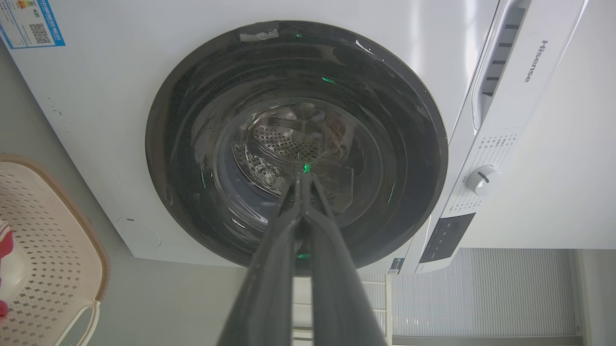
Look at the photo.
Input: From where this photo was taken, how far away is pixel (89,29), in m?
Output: 0.340 m.
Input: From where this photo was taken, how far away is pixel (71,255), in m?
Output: 0.376 m.
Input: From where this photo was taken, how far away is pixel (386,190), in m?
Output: 0.431 m.
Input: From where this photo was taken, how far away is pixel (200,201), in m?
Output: 0.447 m.
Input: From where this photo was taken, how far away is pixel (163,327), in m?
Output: 0.736 m.
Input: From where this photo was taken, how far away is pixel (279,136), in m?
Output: 0.449 m.
